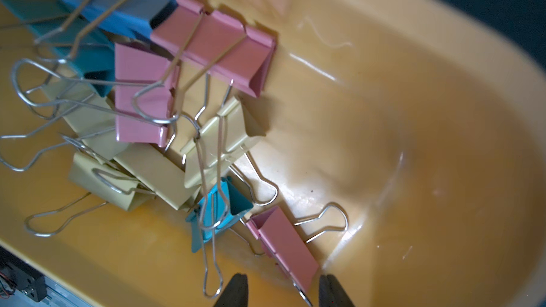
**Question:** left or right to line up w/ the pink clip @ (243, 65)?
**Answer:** Left

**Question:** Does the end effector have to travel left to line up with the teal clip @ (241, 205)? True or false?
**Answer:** True

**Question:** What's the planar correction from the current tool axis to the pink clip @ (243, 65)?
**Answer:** Left: 1.7 centimeters / up: 8.7 centimeters

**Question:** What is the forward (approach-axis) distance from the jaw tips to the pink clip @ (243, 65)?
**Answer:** Roughly 4.5 centimeters

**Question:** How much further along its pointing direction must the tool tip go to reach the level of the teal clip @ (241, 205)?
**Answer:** Roughly 4.6 centimeters

